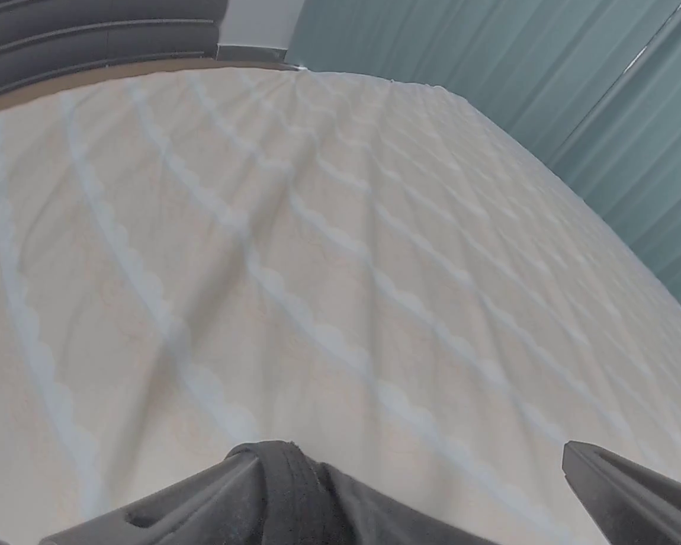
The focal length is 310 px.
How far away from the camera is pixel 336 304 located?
0.697 ft

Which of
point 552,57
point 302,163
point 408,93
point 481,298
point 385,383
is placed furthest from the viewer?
point 552,57

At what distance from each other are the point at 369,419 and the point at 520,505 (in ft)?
0.398

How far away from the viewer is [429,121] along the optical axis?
579 millimetres

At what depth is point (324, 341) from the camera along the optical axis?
7.52 inches

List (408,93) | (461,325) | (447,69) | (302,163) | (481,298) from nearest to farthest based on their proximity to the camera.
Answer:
1. (461,325)
2. (481,298)
3. (302,163)
4. (408,93)
5. (447,69)

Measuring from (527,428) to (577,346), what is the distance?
15.4cm

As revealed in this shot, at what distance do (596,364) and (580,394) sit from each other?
0.071 meters

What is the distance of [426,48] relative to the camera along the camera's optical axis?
1247 millimetres

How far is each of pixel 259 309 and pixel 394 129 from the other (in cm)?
39.8

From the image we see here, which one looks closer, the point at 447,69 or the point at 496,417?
the point at 496,417

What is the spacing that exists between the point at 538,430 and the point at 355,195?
0.271m

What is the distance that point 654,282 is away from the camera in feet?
1.983

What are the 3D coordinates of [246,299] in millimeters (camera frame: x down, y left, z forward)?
(16, 59, 194)

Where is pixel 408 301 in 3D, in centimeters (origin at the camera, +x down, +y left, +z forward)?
(2.3, -5.2, 23.6)

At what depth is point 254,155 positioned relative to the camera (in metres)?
0.291

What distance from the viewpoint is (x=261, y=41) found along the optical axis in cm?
166.1

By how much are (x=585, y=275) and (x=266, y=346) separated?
0.499m

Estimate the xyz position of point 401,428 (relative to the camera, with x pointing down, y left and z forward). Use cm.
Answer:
(9.2, -3.3, 16.6)

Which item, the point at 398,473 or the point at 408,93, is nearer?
the point at 398,473

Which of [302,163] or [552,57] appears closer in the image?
[302,163]

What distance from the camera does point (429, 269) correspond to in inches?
10.66

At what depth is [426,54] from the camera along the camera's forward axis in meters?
1.258
